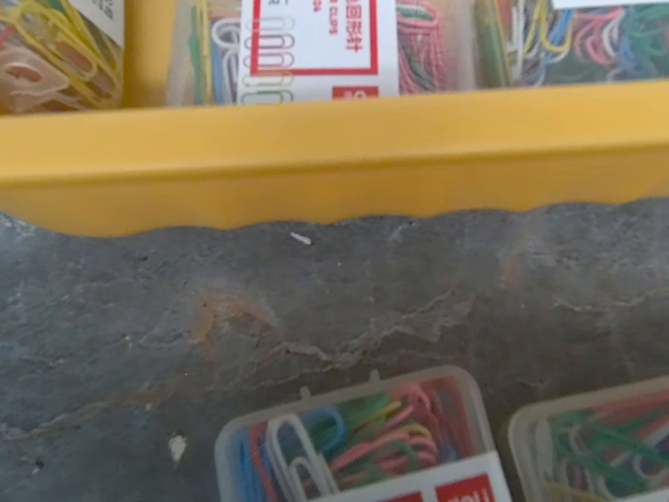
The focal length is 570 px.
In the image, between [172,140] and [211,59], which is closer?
[172,140]

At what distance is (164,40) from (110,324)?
7.3cm

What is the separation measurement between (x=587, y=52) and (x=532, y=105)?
0.070 meters

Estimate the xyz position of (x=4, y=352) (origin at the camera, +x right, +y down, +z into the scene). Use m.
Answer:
(-0.077, 0.022, 0.136)

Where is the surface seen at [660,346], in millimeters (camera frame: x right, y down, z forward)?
(79, 21, 135)

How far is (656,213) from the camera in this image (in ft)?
0.473

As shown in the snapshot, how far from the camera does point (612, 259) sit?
0.141 m

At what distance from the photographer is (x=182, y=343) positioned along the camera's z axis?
13.7cm

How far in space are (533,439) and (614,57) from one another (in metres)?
0.081

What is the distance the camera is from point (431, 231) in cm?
14.3

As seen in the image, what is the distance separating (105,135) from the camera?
0.230 feet

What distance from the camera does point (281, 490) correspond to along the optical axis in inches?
4.28

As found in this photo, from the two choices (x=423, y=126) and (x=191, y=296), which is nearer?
(x=423, y=126)

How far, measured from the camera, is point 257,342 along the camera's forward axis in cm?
13.6

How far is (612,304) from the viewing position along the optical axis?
0.452ft

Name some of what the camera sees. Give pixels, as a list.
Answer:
- storage box (347,183)

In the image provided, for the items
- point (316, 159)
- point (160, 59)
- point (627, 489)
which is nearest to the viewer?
point (316, 159)

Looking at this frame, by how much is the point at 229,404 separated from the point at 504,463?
62mm
